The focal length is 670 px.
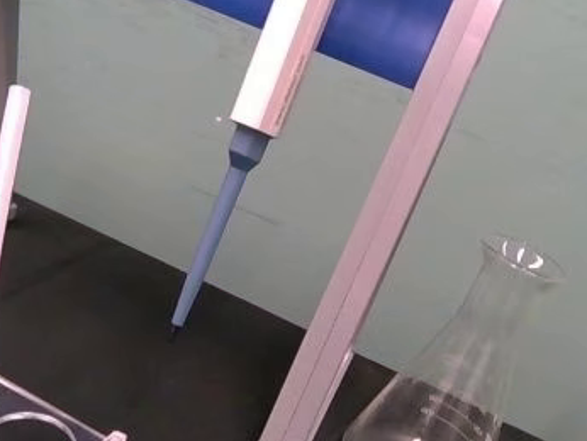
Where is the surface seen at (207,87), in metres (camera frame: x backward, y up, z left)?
(-0.770, 0.149, 0.097)

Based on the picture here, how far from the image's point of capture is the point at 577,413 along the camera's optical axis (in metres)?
0.747

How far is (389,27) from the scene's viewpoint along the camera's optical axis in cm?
32.0

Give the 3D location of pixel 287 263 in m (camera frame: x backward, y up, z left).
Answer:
(-0.800, -0.053, 0.007)

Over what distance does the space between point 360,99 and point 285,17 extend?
0.441 meters

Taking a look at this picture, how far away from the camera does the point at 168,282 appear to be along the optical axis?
1.643ft

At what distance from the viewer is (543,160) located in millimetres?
696

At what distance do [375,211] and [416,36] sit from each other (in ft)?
0.269

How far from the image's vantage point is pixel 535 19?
66.7 centimetres

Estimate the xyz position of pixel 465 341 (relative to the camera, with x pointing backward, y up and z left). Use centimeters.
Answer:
(-32.6, -6.0, -8.5)

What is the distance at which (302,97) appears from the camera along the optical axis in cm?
74.7

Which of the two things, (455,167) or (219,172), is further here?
(219,172)

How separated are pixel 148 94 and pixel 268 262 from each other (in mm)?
242

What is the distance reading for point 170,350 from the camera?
16.51 inches

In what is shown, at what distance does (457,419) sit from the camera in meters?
0.322

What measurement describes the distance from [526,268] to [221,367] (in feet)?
0.652

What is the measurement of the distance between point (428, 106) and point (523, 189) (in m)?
0.437

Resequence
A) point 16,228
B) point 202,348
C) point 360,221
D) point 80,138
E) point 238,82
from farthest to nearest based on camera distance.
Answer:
point 80,138 > point 238,82 > point 16,228 > point 202,348 > point 360,221

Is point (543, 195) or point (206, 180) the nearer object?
point (543, 195)

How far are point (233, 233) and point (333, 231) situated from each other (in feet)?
0.407

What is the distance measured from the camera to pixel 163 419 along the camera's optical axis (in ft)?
1.164

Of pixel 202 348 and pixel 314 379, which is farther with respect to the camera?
pixel 202 348

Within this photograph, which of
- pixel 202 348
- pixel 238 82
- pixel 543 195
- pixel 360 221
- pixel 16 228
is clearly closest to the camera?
pixel 360 221
